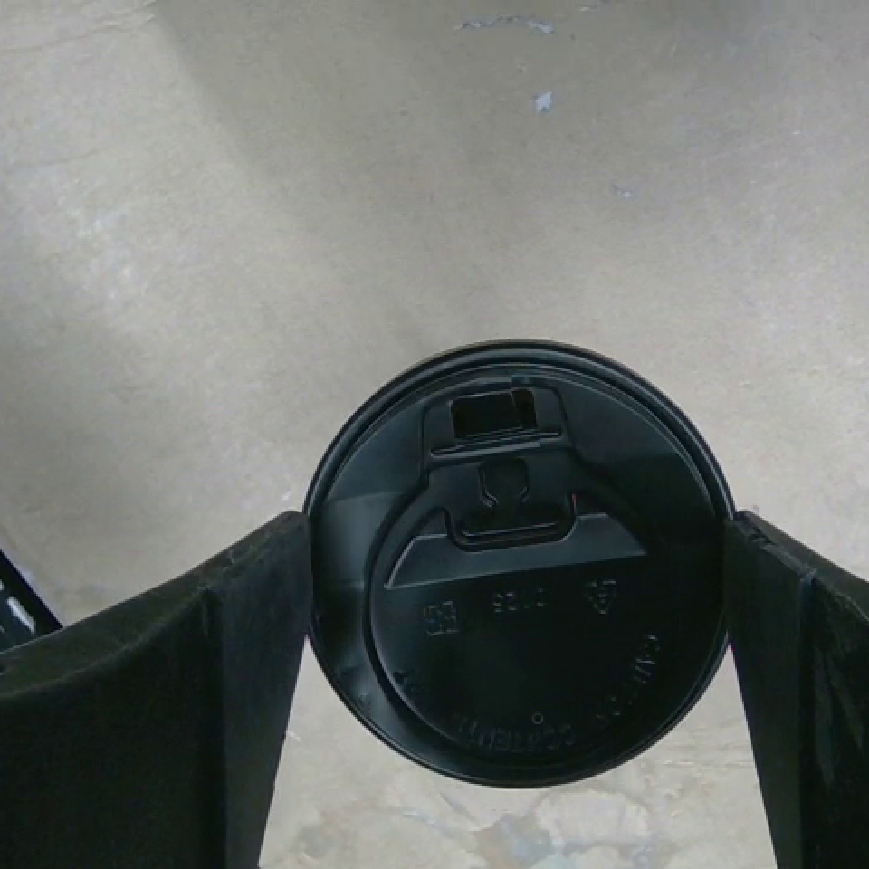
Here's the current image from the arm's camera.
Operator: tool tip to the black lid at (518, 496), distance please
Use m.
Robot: 0.007 m.
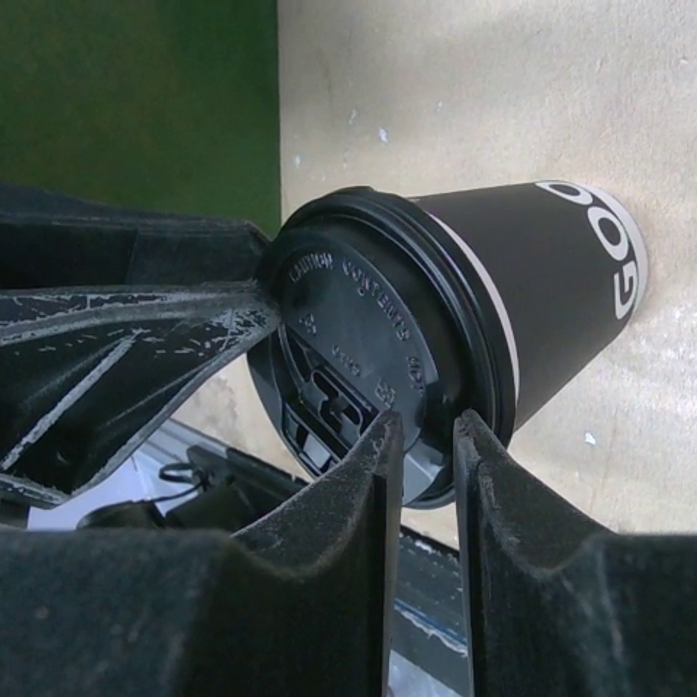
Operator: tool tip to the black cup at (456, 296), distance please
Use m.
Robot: 0.031 m.
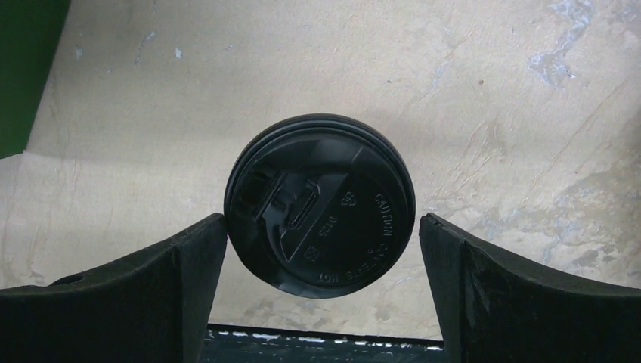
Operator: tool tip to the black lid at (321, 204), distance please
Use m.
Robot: 0.012 m.
